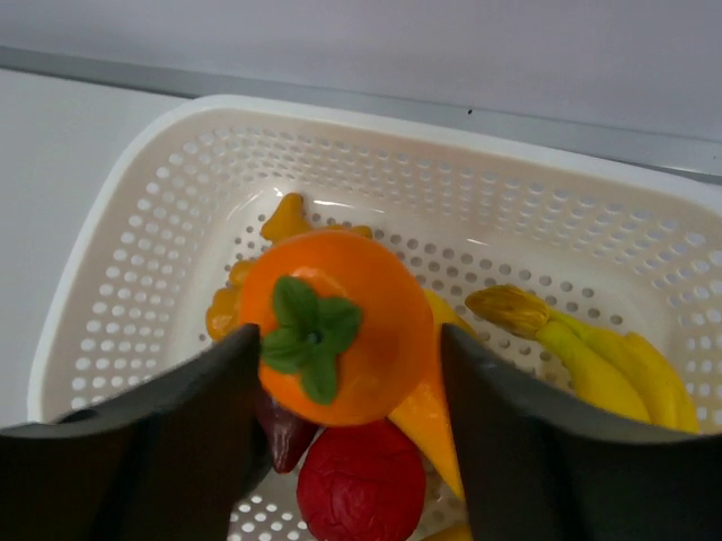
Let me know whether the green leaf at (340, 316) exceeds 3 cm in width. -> No.
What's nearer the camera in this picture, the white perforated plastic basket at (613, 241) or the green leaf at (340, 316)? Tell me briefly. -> Should be the green leaf.
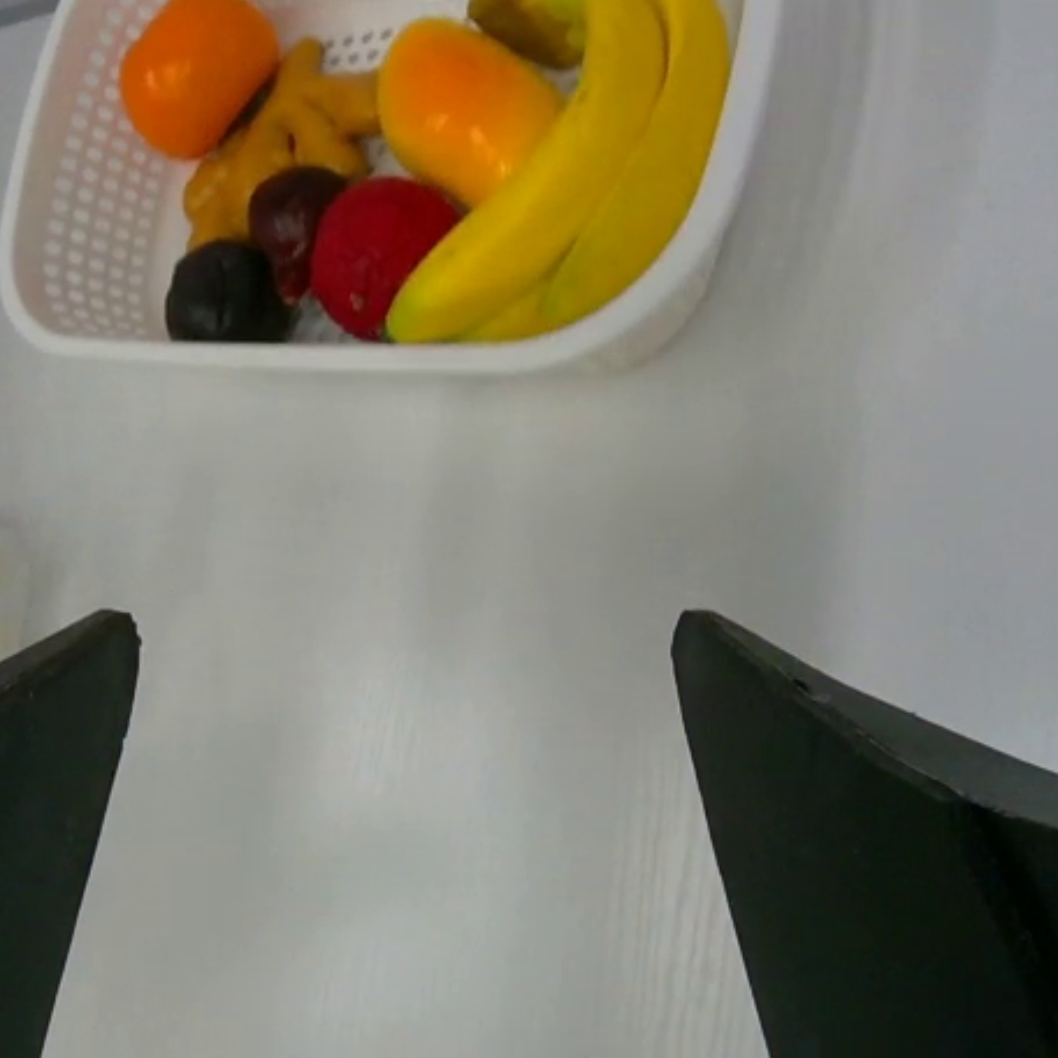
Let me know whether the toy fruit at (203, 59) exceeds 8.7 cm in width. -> No.
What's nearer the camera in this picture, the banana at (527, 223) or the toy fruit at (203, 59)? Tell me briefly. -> Should be the banana.
